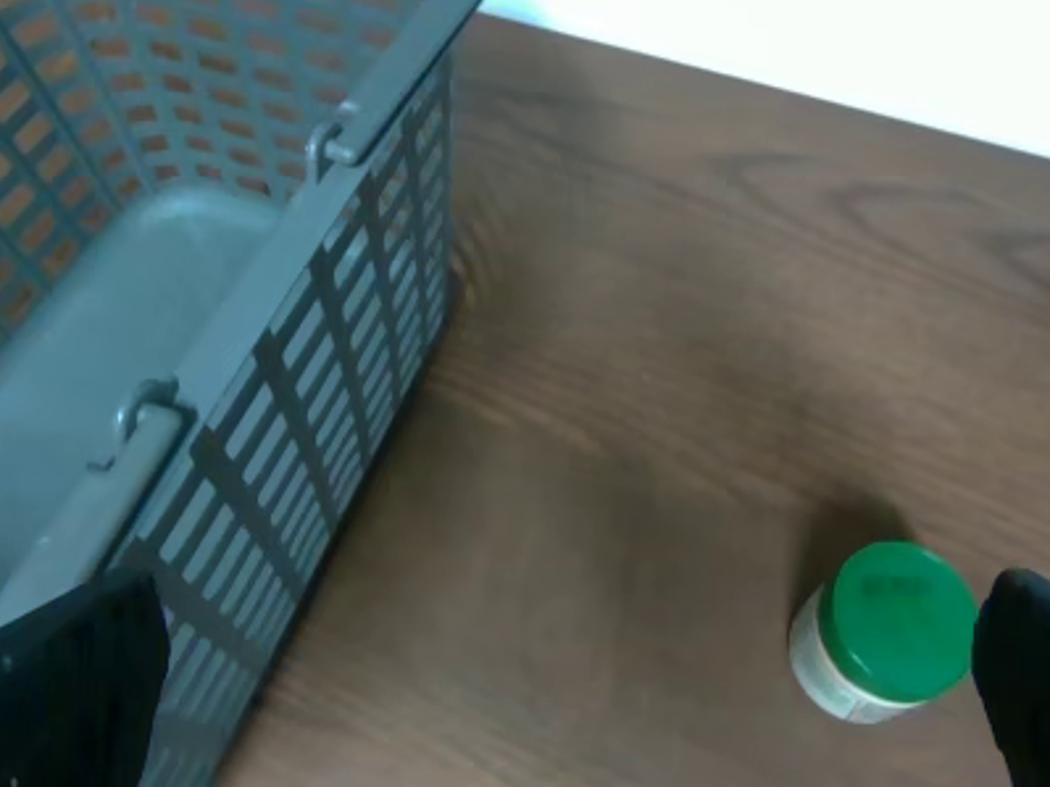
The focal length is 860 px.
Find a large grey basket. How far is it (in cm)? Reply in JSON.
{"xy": [75, 40], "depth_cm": 45.6}
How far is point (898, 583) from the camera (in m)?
0.38
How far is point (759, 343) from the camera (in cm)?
55.0
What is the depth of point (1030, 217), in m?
0.61
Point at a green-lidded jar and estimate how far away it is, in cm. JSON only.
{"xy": [882, 627], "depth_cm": 37.4}
